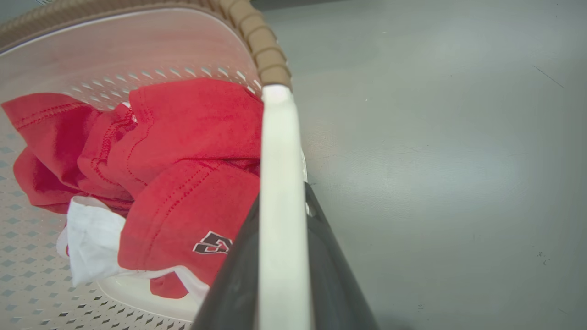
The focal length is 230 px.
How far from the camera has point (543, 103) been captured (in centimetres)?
21.2

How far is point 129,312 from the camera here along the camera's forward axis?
213 millimetres

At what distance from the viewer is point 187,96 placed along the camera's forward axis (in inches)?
5.68

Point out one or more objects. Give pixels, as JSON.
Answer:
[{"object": "small dark printed logo", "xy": [212, 242]}]

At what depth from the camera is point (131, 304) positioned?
22.0 cm

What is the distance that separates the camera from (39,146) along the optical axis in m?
0.154

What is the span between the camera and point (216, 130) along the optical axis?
0.137m
